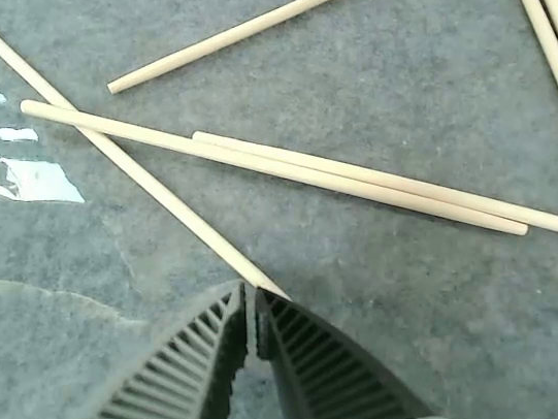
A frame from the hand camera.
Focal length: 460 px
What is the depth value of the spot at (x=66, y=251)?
I'd say 17.1 cm.

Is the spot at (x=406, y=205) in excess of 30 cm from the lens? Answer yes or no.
no

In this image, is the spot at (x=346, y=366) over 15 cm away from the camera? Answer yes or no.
no

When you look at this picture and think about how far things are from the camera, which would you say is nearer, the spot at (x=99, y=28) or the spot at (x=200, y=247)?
Closer: the spot at (x=200, y=247)

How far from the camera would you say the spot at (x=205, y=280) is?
About 16.5 cm from the camera.

